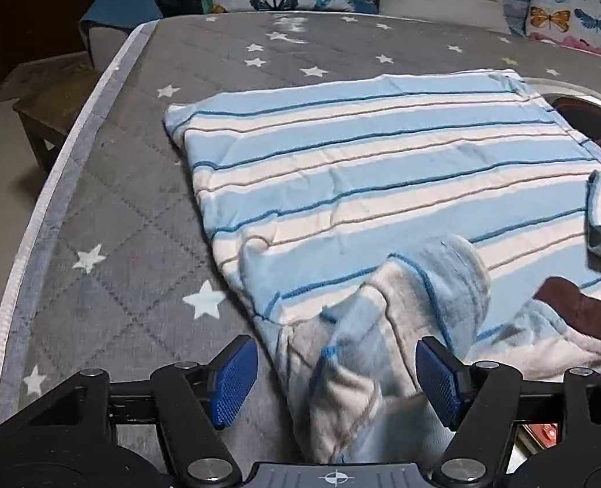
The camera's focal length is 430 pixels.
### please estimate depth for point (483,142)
14.1 inches

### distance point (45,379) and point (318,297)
6.3 inches

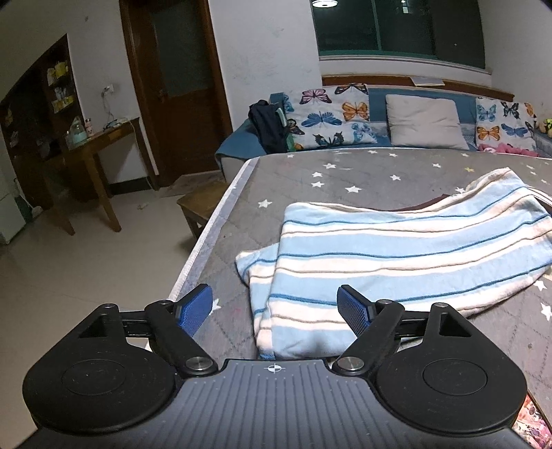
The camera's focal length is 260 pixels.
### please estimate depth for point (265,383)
2.1 inches

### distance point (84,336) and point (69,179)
158.8 inches

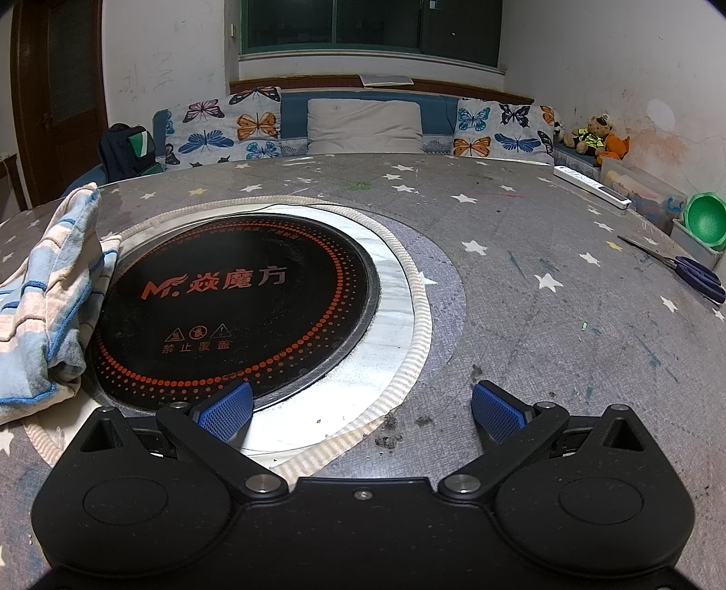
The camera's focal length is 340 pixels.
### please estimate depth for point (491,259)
10.3 inches

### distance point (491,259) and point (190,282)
9.3 inches

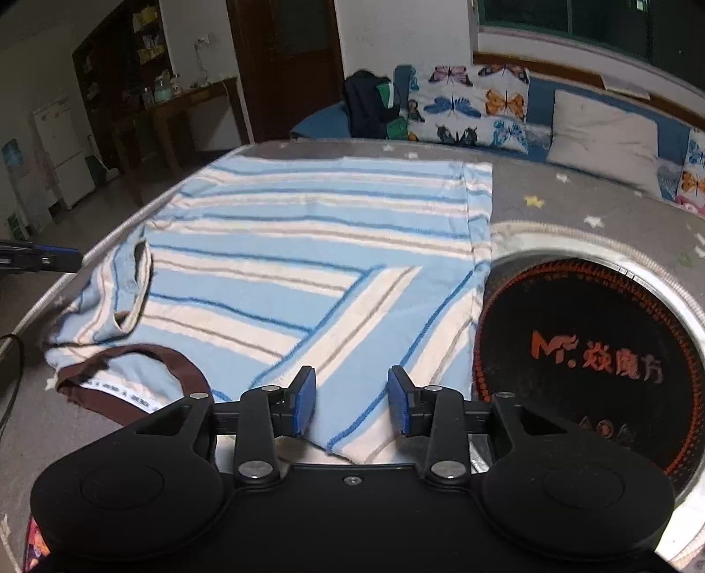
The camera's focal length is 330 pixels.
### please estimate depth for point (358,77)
45.2 inches

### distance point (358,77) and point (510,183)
43.4 inches

